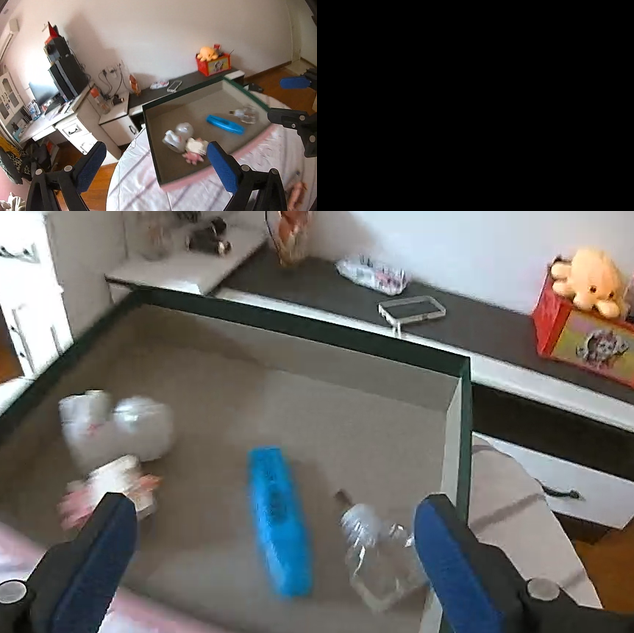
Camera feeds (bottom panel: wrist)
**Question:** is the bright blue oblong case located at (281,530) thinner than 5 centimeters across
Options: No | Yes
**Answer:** Yes

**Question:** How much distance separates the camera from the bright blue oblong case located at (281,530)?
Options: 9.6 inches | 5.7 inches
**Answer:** 9.6 inches

